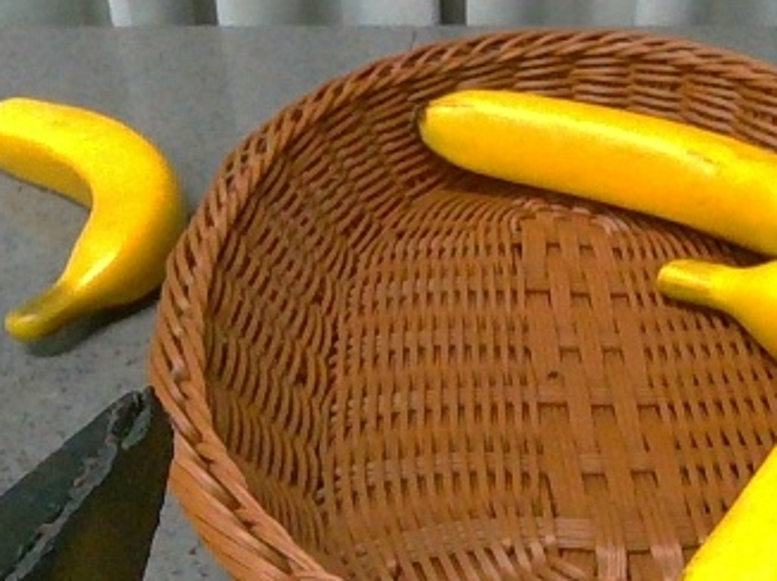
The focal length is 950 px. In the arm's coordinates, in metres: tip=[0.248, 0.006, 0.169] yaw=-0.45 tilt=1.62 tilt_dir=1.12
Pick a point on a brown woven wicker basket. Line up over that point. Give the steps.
Brown woven wicker basket: pixel (463, 446)
Going straight down, the gripper lands: below the image
Gap right in the image ≈ -0.008 m
Gap up in the image ≈ 0.146 m
Image right, in the arm's axes = (cos(yaw), sin(yaw)) = (cos(-0.45), sin(-0.45)) = (0.900, -0.435)
Image up, in the arm's axes = (-sin(yaw), cos(yaw)) = (0.435, 0.900)
Move = gap right × image right + gap up × image up = -0.008 × (0.900, -0.435) + 0.146 × (0.435, 0.900) = (0.056, 0.135) m
New position = tip + move = (0.248, 0.006) + (0.056, 0.135) = (0.304, 0.141) m
Length of the move = √(0.056² + 0.135²) = 0.146 m
Lined up already (within 0.02 m)? 0.146 ≥ 0.02, so no
